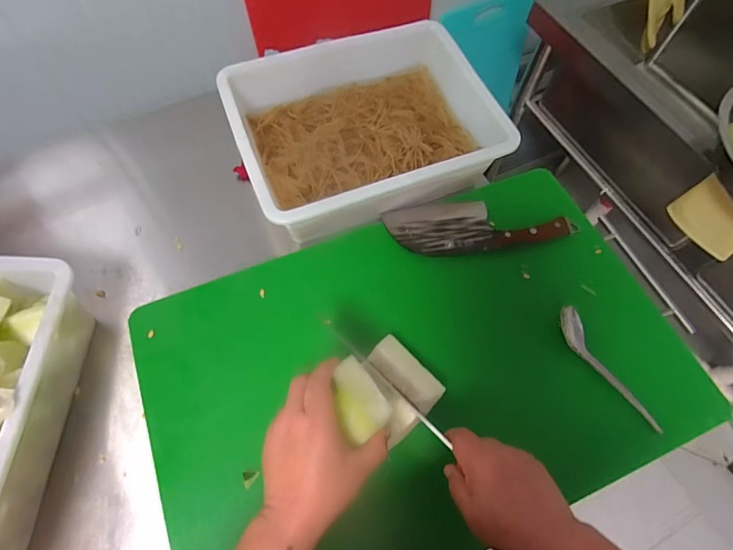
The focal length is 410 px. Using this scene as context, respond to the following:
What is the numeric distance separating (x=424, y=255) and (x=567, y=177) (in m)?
1.321

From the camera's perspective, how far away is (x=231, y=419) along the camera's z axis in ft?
1.618

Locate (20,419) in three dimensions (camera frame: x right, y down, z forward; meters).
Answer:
(-0.329, 0.137, 0.392)

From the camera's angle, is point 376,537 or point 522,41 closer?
point 376,537

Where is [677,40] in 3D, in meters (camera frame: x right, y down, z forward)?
(0.854, -0.643, 1.140)

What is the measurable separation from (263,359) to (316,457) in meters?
0.218

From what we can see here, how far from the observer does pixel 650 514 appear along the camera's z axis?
1.210m

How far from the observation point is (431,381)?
0.467m

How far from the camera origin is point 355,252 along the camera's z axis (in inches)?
22.58

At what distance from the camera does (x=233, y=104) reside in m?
0.567

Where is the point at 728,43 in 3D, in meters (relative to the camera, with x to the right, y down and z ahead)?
(0.897, -0.574, 1.030)

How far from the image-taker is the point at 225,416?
1.620 feet

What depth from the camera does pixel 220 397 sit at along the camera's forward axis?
1.641 feet

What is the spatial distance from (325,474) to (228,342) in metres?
0.256

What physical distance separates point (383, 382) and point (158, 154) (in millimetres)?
732

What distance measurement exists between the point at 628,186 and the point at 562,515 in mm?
981

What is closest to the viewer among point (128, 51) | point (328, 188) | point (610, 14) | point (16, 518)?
point (16, 518)

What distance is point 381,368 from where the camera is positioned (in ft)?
1.523

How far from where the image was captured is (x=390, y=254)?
0.570 m

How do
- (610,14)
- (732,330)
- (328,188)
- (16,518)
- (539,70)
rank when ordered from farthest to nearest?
(610,14) → (539,70) → (732,330) → (328,188) → (16,518)

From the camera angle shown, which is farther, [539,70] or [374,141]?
[539,70]

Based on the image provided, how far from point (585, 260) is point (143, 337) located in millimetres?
601

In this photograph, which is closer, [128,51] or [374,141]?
[374,141]
